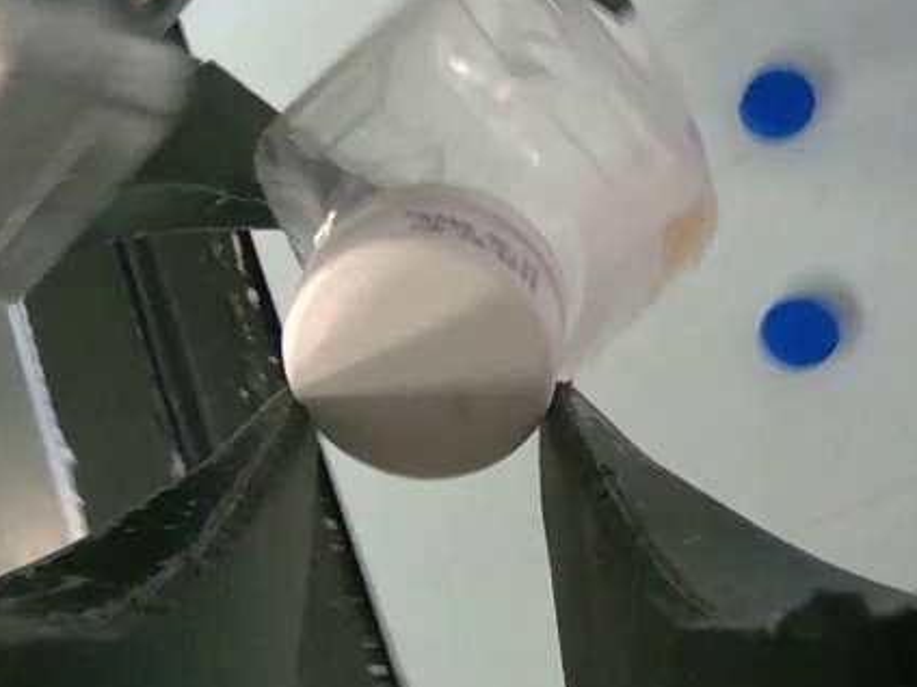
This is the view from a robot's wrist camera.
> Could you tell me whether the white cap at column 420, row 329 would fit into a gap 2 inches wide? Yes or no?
yes
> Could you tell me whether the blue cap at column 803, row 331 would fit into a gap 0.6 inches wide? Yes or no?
no
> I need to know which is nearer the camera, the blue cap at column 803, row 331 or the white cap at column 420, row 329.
the white cap
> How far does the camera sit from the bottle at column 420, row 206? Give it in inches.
approx. 5.3 inches
